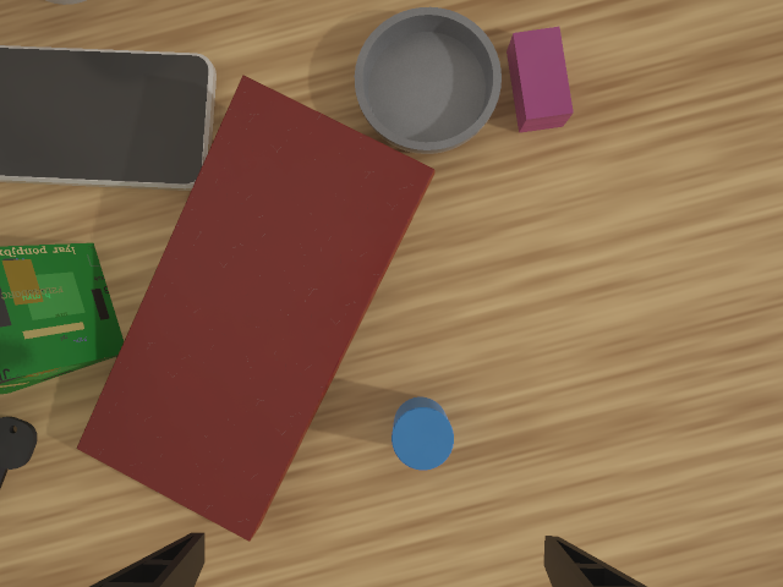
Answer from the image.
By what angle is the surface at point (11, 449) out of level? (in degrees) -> 0 degrees
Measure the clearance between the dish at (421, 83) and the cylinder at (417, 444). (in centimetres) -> 12 centimeters
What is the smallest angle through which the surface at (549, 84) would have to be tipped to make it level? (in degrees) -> 0 degrees
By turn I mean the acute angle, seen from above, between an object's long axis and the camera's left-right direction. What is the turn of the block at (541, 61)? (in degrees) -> 82 degrees
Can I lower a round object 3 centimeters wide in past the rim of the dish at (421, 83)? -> yes
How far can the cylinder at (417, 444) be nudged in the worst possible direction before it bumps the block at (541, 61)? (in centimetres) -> 14 centimeters
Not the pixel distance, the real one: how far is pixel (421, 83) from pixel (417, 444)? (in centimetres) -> 18 centimeters
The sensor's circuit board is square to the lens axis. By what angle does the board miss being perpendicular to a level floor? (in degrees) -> 86 degrees
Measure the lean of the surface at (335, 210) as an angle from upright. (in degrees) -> 81 degrees
